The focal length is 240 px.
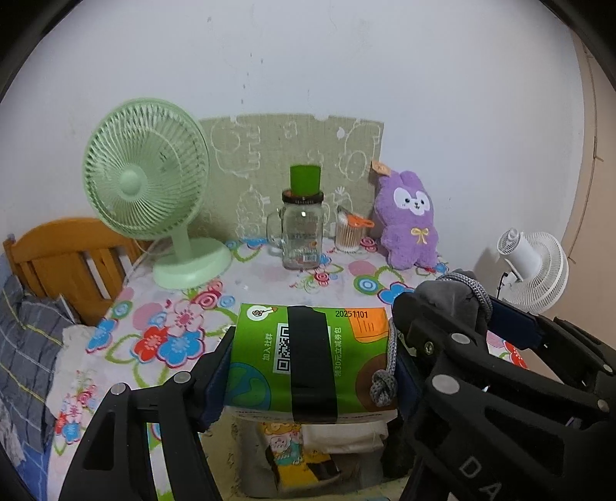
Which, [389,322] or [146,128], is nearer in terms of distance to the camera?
[389,322]

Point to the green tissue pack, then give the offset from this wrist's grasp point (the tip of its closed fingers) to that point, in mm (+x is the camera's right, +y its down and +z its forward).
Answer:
(308, 358), offset (-1, 2, -38)

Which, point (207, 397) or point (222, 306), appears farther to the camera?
point (222, 306)

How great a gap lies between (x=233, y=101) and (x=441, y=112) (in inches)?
18.74

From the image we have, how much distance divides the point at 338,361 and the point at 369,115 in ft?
1.668

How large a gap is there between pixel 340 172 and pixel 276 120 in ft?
0.588

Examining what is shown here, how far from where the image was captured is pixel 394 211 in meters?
0.449

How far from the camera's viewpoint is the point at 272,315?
0.347 feet

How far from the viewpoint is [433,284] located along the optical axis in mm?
102

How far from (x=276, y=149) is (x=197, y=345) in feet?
1.306

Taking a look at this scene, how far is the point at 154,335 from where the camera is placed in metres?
0.289

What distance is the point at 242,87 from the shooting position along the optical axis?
36.0cm

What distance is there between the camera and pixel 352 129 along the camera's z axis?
0.438m

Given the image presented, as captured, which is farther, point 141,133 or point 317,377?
point 141,133

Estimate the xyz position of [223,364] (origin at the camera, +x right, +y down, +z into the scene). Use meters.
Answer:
(-0.034, 0.037, 0.083)

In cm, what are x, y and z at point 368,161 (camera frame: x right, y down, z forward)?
(13.0, -24.2, 48.2)

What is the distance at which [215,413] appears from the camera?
68mm

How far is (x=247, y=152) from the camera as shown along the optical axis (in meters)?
0.443
